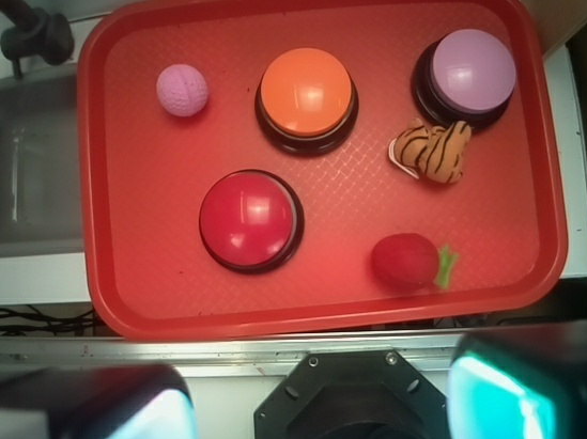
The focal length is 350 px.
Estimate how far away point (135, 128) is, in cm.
30.6
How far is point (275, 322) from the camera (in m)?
0.288
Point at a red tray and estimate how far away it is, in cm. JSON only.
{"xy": [140, 267], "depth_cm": 30.1}
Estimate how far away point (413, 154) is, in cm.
28.2
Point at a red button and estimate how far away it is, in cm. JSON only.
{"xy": [248, 220], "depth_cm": 27.1}
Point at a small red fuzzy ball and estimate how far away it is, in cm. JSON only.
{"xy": [405, 261], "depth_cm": 26.3}
